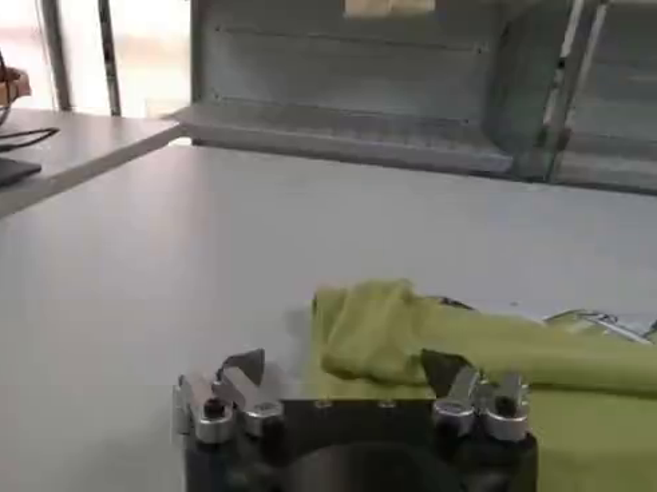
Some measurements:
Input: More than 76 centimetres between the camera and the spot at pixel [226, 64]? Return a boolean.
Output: true
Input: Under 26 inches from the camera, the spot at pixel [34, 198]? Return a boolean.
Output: true
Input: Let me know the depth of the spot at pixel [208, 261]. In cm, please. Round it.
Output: about 33 centimetres
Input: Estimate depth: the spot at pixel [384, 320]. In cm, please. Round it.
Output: about 24 centimetres
